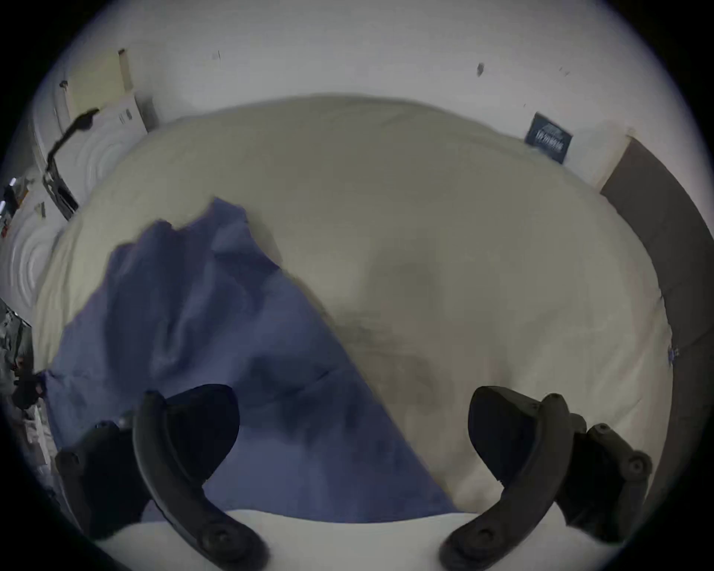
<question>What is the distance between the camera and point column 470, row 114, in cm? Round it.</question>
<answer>24</answer>
